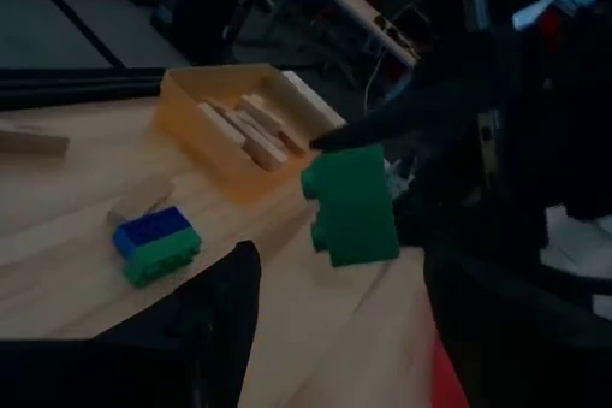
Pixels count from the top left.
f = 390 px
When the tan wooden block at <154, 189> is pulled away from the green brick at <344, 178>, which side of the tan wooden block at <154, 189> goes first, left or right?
Left.
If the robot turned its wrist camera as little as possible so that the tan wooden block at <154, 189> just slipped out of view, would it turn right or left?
Right.
